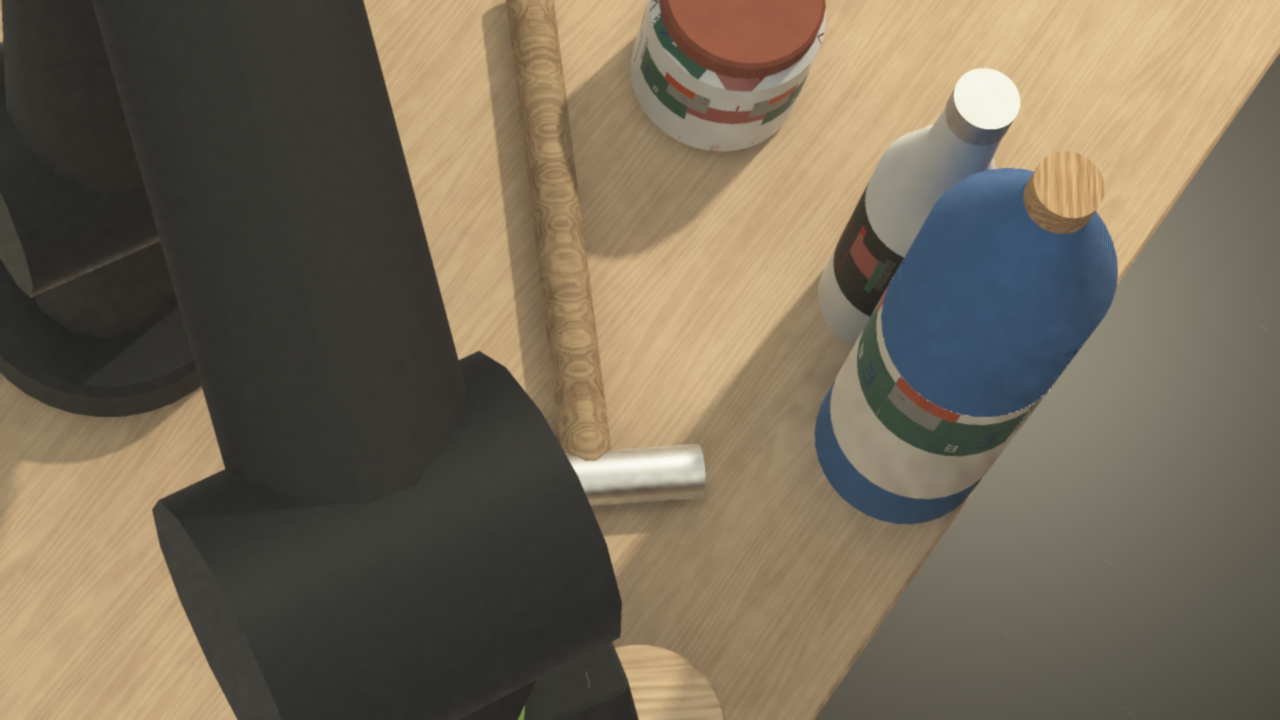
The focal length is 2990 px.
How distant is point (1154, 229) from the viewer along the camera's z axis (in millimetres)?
1574

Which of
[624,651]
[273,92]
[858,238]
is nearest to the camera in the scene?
[273,92]

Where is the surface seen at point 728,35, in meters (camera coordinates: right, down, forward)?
(0.044, -0.160, 1.470)

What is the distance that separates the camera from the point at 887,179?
1.395 meters

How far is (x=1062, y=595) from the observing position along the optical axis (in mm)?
2164

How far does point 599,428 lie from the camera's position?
1462mm

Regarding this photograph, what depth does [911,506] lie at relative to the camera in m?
1.466

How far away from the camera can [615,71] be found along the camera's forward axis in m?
1.561

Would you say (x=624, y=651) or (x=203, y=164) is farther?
(x=624, y=651)

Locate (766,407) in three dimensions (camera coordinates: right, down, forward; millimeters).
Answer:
(64, 24, 1504)

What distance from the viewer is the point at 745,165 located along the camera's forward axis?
1.552 meters

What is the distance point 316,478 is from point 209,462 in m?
0.545

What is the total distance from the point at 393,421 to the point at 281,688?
8.8 centimetres

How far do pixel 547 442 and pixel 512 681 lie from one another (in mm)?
79

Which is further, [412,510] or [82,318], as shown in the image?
[82,318]

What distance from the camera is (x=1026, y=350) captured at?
1.276 m

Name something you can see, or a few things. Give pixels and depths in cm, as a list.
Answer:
- hammer (573, 286): 148.6 cm

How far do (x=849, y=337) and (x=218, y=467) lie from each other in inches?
12.76
